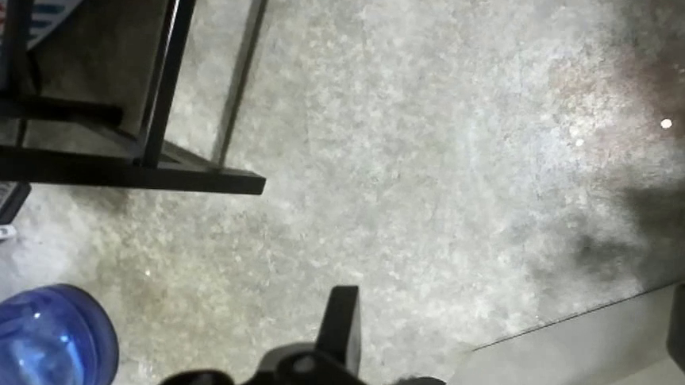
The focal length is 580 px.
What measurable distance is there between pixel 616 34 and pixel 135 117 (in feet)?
2.974

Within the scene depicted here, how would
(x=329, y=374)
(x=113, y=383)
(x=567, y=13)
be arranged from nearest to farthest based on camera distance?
(x=329, y=374)
(x=567, y=13)
(x=113, y=383)

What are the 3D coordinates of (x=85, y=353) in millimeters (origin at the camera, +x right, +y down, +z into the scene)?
(-484, 308, 1153)

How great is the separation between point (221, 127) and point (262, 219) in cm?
18.8

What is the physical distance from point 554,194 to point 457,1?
1.099 ft

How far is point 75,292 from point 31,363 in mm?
199

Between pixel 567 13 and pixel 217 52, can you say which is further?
pixel 217 52

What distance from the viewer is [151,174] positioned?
0.868 m

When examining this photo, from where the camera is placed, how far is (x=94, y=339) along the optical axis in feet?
3.871

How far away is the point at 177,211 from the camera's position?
1191 millimetres

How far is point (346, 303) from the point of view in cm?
14.2

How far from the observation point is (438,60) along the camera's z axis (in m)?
0.932

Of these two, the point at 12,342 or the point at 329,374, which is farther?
the point at 12,342

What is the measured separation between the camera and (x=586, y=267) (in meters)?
0.859

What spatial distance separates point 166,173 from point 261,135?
0.248m

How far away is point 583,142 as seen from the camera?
842mm

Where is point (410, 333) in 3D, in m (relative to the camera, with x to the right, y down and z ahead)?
(0.119, 0.247, 0.995)

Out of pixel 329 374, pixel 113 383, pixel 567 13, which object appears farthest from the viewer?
pixel 113 383

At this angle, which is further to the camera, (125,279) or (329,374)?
(125,279)

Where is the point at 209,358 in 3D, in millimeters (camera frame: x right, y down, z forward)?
(-258, 327, 1163)

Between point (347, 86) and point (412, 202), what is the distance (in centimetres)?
22.6

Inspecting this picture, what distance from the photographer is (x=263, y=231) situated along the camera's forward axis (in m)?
1.109

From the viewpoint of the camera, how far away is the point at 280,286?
43.25 inches
